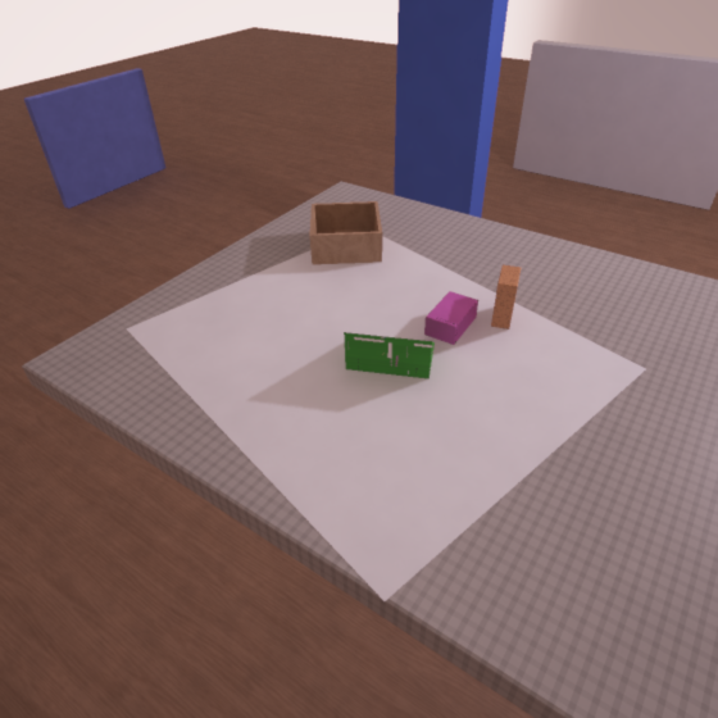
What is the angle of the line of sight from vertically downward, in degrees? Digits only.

50

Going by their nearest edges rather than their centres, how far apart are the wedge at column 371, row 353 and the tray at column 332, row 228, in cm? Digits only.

15.2

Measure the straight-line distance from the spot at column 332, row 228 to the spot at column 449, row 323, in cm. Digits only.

28.9

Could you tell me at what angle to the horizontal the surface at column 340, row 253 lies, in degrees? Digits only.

90

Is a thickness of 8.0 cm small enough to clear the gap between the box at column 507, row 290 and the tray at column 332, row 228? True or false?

true

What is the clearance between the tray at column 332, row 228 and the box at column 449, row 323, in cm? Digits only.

12.9

